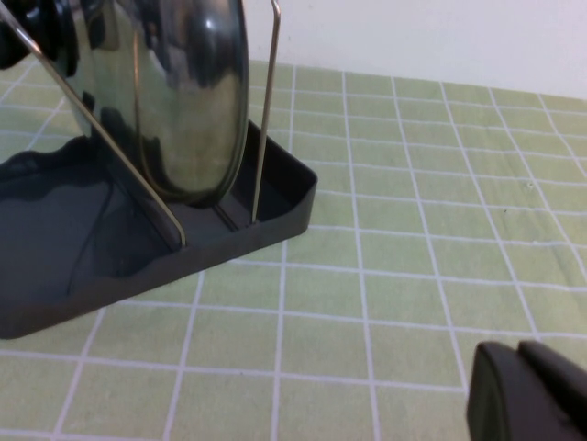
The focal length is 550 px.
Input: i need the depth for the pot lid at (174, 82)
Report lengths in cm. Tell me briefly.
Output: The range from the camera to the pot lid at (174, 82) is 22.5 centimeters.
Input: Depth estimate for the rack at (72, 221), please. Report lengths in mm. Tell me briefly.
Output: The estimated depth of the rack at (72, 221) from the camera is 350 millimeters.
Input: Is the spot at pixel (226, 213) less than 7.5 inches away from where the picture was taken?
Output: no
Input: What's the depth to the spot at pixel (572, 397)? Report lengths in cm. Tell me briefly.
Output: The spot at pixel (572, 397) appears at a camera distance of 9.1 centimeters.
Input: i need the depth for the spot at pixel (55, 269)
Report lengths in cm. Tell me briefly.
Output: The estimated depth of the spot at pixel (55, 269) from the camera is 32.0 centimeters.
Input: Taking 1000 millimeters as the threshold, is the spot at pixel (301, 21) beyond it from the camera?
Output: no
